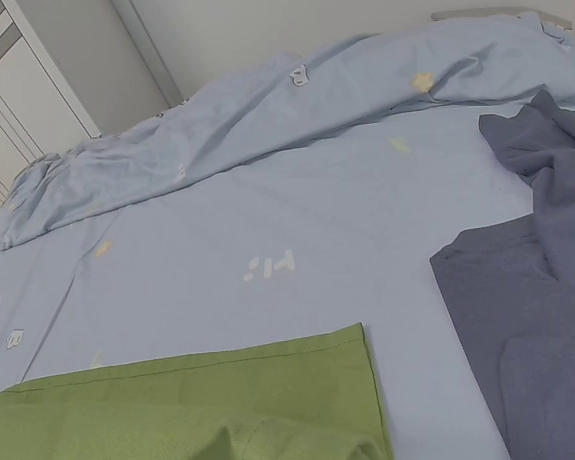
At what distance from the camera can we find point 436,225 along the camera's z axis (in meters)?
0.271

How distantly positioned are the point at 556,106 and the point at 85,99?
1.304 m

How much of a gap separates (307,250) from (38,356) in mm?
353

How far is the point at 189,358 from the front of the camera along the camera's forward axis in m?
0.242

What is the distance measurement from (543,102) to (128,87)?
1.409 meters

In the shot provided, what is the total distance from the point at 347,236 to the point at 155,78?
152.4cm

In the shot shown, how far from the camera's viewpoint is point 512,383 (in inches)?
5.88

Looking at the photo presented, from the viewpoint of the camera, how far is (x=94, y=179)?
62.6cm

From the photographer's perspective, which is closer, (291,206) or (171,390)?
(171,390)

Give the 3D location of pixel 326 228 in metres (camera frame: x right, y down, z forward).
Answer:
(0.037, -0.002, 0.314)

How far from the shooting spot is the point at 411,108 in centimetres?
46.7

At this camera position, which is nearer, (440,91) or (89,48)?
(440,91)

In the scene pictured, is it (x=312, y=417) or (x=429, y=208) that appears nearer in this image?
(x=312, y=417)

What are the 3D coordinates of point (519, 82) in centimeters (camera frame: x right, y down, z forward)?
(31.4, -22.0, 39.0)

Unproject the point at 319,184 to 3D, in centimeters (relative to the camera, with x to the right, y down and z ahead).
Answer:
(3.6, -5.2, 37.9)

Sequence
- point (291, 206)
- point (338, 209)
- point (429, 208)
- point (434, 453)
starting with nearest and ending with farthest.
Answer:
1. point (434, 453)
2. point (429, 208)
3. point (338, 209)
4. point (291, 206)

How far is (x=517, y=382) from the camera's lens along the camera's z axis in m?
0.148

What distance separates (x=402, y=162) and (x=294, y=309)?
21.8cm

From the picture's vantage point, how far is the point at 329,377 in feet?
0.630

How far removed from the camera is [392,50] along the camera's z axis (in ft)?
1.621

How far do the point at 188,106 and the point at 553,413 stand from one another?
2.461ft

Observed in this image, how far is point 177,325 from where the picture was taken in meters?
0.279

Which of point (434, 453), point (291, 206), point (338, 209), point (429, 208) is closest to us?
point (434, 453)
